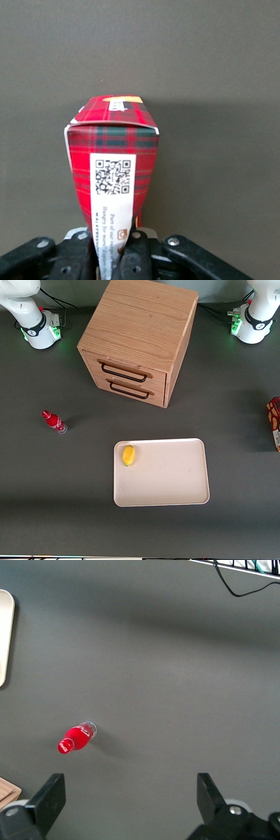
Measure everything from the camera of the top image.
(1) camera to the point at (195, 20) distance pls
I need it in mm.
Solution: 177
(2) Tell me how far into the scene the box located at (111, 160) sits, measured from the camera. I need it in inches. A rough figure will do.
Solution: 4
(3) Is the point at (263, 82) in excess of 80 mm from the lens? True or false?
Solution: true
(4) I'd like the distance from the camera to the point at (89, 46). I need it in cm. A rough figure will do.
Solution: 18
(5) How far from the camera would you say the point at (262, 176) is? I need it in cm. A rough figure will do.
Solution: 22
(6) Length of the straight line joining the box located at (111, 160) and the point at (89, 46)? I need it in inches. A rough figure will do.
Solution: 5
